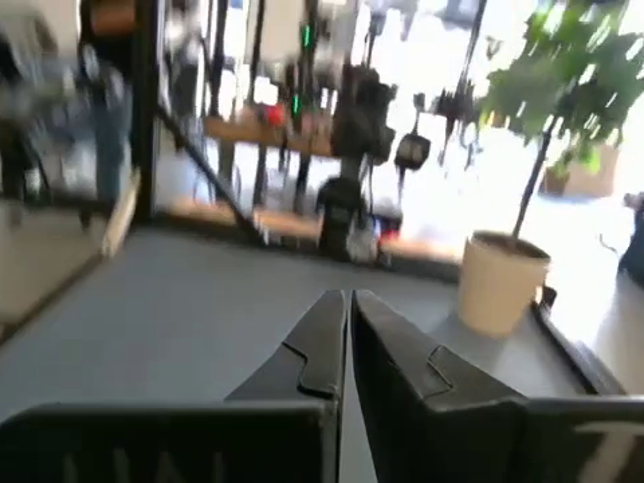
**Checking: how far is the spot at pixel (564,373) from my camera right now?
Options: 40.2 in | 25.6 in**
25.6 in

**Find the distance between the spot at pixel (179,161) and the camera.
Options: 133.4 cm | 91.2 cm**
91.2 cm

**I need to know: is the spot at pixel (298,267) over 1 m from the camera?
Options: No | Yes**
No

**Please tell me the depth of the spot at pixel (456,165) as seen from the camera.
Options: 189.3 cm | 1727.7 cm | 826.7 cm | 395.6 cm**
395.6 cm

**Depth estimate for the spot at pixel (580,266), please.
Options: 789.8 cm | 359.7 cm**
359.7 cm

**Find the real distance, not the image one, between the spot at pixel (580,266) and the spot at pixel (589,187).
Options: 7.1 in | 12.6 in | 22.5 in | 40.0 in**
40.0 in

